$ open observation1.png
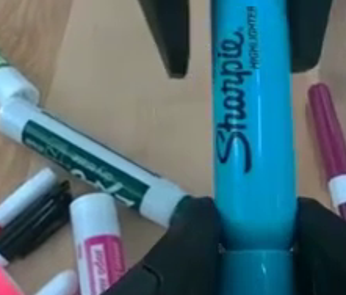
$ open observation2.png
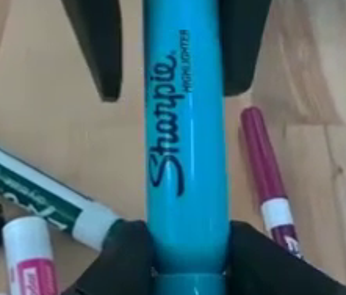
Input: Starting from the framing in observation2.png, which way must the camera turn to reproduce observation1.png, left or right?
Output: Left
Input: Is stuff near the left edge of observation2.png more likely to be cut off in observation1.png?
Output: No
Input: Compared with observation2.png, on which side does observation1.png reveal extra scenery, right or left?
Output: Left
